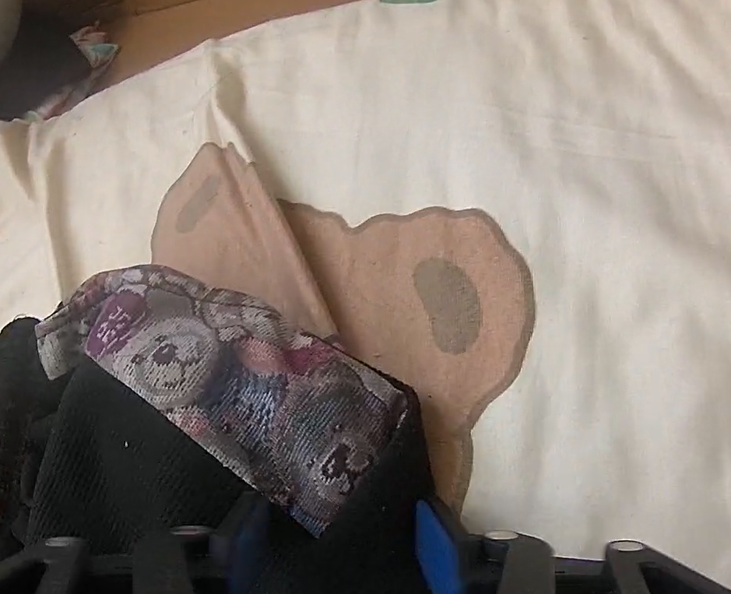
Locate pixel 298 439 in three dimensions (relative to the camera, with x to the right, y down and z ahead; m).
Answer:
(-0.016, 0.034, 0.138)

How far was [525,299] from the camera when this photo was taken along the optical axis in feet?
0.609

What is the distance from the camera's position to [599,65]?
0.217 m

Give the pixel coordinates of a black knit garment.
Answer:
[217, 465]

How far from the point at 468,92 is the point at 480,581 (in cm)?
20.4

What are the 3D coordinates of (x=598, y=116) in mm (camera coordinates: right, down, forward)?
(90, -72, 206)

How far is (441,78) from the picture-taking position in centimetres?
24.7

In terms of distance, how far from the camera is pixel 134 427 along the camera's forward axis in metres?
0.151

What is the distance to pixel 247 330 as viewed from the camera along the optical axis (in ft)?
0.497

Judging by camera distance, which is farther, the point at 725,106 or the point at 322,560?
the point at 725,106

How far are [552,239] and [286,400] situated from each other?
10.7cm

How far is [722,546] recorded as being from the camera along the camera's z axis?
0.126 m

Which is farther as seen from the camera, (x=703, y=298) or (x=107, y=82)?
(x=107, y=82)

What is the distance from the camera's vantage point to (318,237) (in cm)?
23.3

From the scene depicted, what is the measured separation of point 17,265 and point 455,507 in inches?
12.52

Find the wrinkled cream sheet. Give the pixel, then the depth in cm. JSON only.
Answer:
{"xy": [628, 170], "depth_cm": 19.1}

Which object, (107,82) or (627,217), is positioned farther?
(107,82)

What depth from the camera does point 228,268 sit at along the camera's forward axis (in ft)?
0.799

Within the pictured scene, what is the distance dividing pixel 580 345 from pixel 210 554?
127mm
